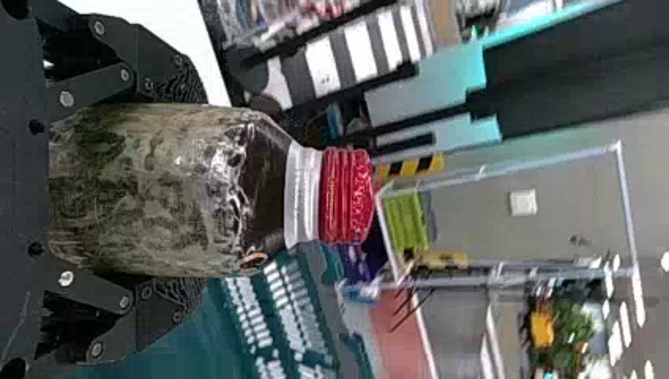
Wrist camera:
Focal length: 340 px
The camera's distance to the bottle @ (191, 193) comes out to 11.9cm.
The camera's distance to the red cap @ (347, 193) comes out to 14.1cm.
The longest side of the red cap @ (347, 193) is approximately 3.9cm.
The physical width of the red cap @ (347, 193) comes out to 2.3cm.
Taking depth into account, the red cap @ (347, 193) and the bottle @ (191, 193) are 6.0cm apart.
